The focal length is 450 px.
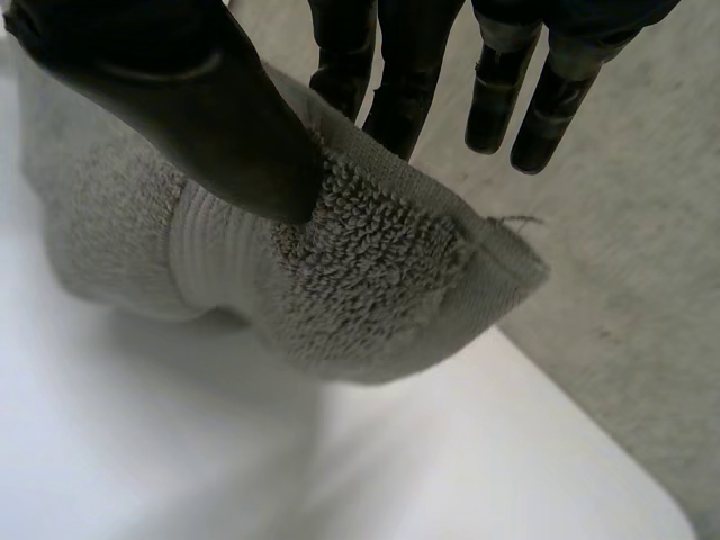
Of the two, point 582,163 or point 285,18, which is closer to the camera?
point 582,163

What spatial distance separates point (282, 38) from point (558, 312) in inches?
29.35

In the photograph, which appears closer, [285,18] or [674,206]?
[674,206]

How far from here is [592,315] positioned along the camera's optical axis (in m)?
0.64

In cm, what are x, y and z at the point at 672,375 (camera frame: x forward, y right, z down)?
(59.1, 42.6, 14.7)

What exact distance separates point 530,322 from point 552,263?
98mm

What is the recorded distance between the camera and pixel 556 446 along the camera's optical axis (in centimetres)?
56.2

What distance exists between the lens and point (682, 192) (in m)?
0.56

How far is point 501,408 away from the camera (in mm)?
564

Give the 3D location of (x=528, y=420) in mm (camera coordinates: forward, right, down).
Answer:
(573, 224, 200)

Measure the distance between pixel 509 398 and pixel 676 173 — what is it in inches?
14.28

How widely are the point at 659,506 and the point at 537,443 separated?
0.20 m

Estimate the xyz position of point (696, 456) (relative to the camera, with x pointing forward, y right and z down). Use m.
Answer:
(0.585, 0.454, 0.253)

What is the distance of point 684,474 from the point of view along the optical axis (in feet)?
1.95

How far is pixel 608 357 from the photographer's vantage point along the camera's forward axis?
0.63 meters

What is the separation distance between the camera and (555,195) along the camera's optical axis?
0.65 m

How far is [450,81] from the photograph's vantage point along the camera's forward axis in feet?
2.36

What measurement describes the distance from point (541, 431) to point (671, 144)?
1.333 ft

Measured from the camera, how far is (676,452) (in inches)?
23.50

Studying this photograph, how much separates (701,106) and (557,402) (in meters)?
0.43

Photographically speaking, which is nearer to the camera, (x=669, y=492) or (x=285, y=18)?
(x=669, y=492)
